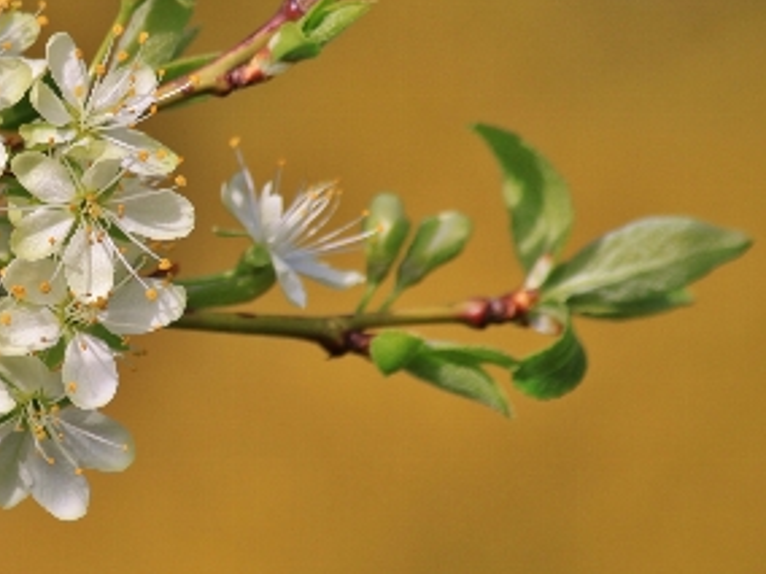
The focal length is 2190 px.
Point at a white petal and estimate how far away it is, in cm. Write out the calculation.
Pixel: (57, 481)
Edge pixels: (36, 443), (76, 518)
Span in the image = √((76 - 36)² + (518 - 443)²) = 85 px
Actual span ≈ 1.0 cm
Distance from the camera = focal length × actual span / span in the image = 2190 × 1.0 / 85 = 25.8 cm
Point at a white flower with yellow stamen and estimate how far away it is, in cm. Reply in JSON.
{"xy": [36, 443], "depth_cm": 25.5}
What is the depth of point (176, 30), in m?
0.27
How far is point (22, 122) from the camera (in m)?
0.25
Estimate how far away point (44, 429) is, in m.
0.25
